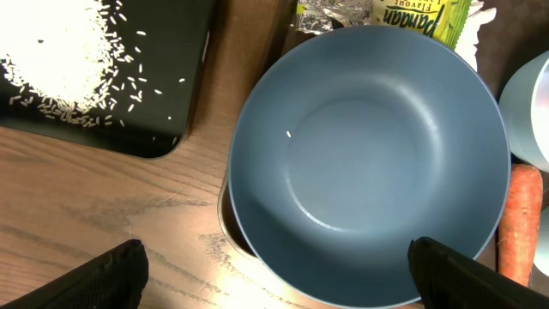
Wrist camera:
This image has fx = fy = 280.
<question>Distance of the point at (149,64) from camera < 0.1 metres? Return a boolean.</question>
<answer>False</answer>
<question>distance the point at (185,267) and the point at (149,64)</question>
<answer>0.177 metres</answer>
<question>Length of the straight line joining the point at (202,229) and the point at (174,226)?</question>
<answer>0.024 metres</answer>
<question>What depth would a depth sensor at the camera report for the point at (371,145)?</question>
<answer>0.241 metres</answer>
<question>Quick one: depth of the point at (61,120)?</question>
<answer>0.232 metres</answer>
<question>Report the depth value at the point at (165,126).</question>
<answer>0.236 metres</answer>
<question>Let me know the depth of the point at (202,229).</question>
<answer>0.244 metres</answer>
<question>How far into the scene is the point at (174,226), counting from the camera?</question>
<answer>0.243 metres</answer>
